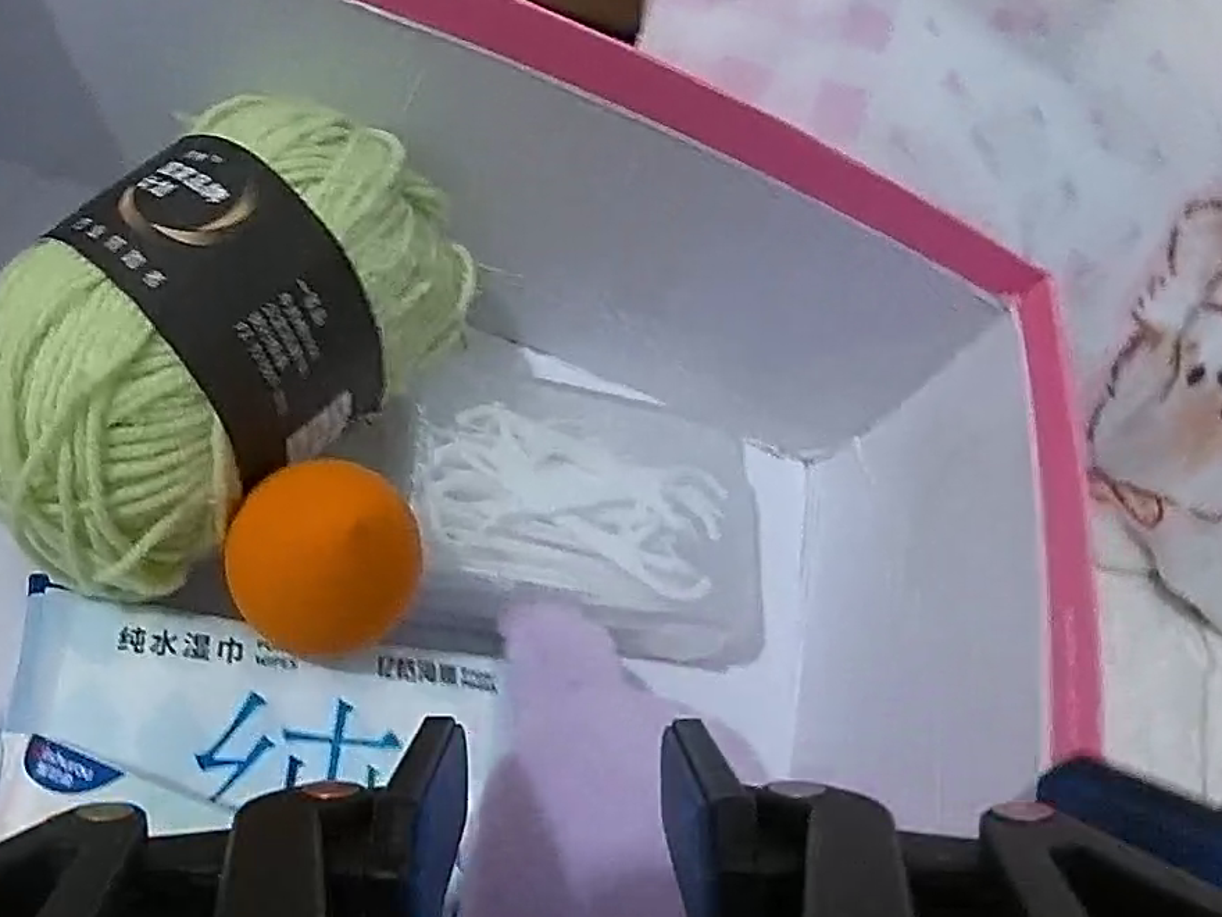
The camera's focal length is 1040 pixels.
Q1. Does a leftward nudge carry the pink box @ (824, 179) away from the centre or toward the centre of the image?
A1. toward the centre

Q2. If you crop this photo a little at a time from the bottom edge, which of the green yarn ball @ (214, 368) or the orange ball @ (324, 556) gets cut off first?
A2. the orange ball

